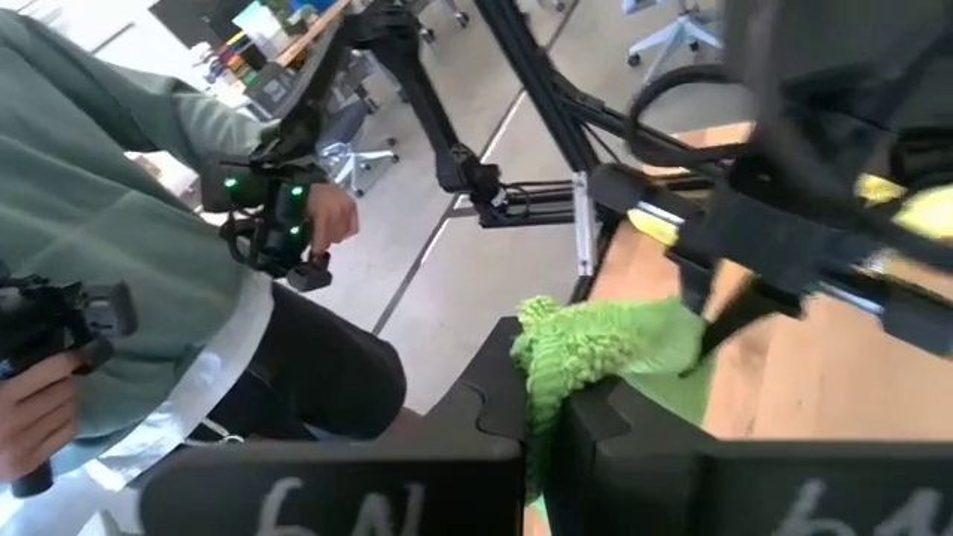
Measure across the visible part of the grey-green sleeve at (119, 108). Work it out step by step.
True size ≈ 9.4 cm
Edges: (109, 134), (135, 72)
Size in the image = sqrt((135 - 109)^2 + (134 - 72)^2) = 67 px
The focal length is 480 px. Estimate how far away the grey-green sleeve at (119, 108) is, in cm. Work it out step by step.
Distance from the camera = focal length * true size / size in the image = 480 * 9.4 / 67 = 67.3 cm
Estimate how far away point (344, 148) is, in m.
4.186
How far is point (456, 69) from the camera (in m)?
4.732
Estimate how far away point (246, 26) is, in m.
4.246
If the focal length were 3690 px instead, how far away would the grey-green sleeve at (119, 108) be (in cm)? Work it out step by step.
Distance from the camera = focal length * true size / size in the image = 3690 * 9.4 / 67 = 517.7 cm
